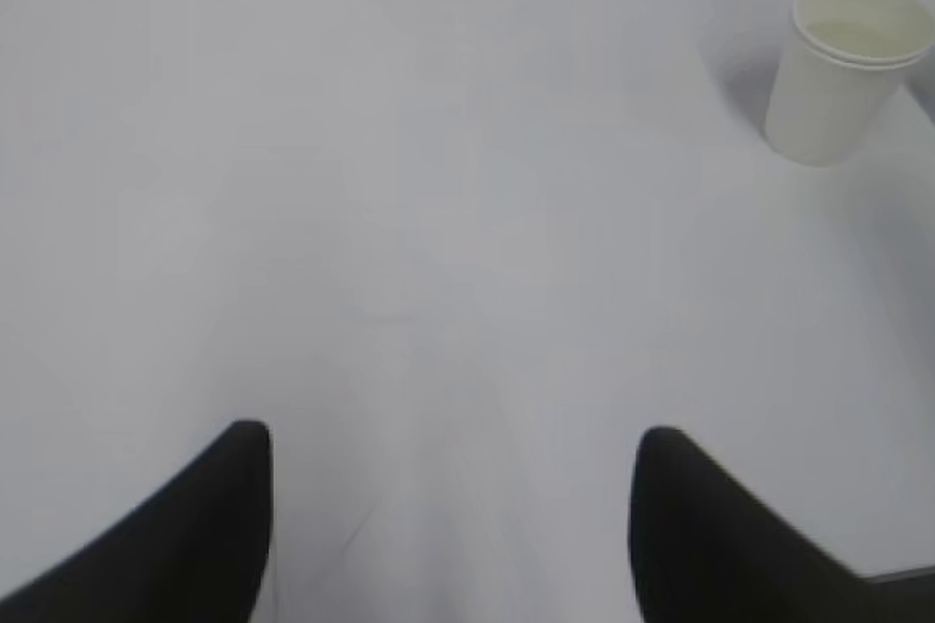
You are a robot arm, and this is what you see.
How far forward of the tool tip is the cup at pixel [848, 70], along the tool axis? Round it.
Measured along the approach axis, the fingertips are short of the cup at pixel [848, 70] by 0.31 meters.
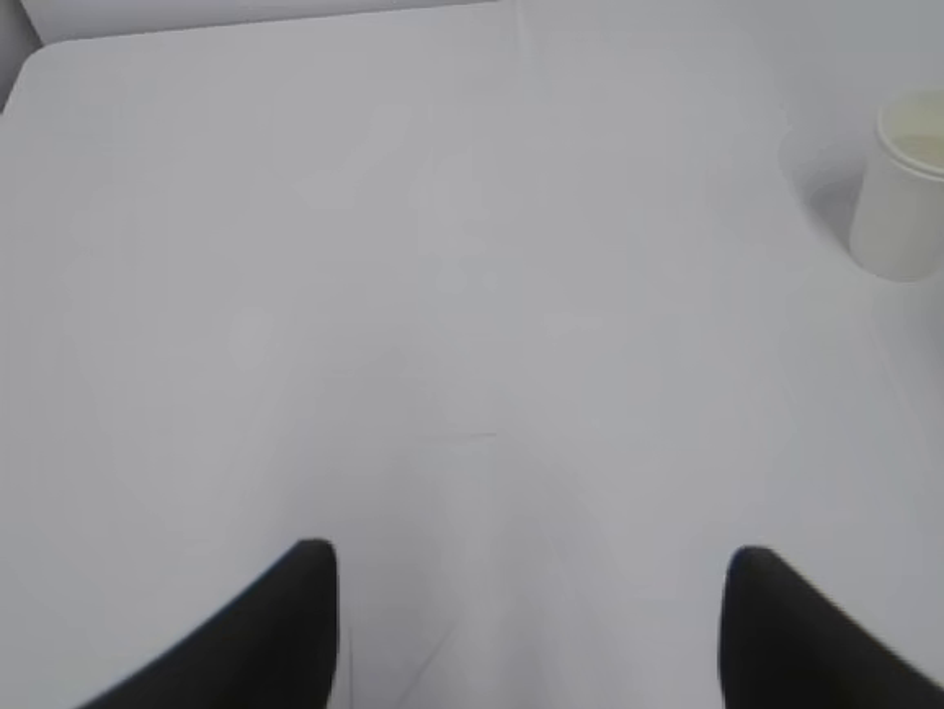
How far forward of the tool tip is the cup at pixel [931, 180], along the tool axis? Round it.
Measured along the approach axis, the fingertips are short of the cup at pixel [931, 180] by 0.31 meters.
